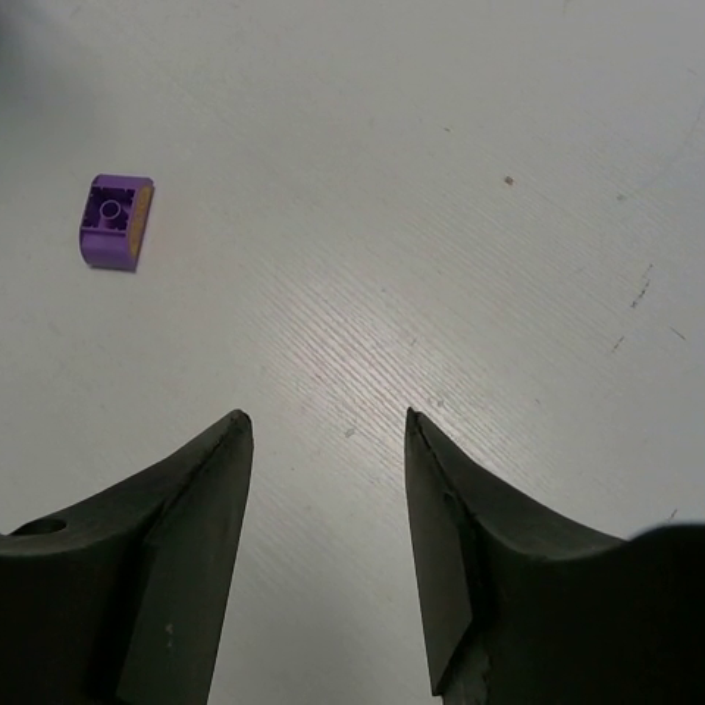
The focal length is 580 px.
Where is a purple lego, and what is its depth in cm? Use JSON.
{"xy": [121, 199], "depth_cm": 36.9}
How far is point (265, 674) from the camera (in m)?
0.309
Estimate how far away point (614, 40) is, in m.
0.407
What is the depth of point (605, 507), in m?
0.326
